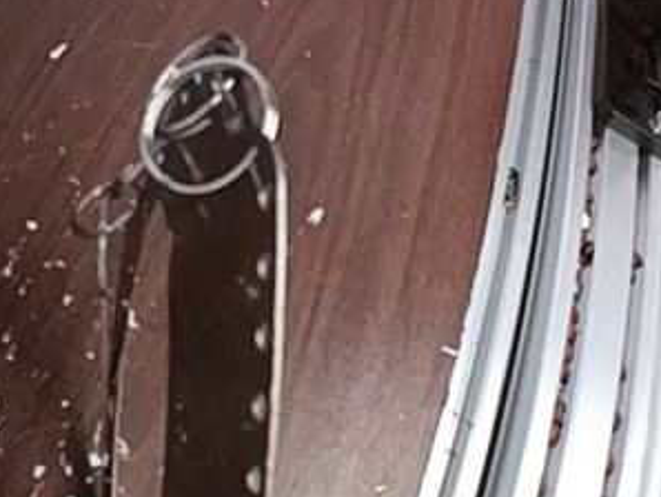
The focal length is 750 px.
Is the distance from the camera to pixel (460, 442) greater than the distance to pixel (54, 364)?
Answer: yes
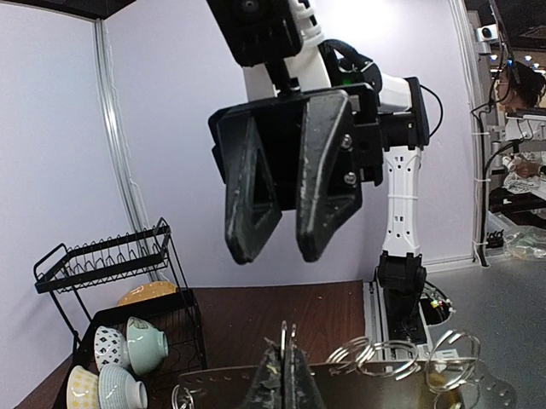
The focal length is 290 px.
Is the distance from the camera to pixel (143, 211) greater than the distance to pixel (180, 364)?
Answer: yes
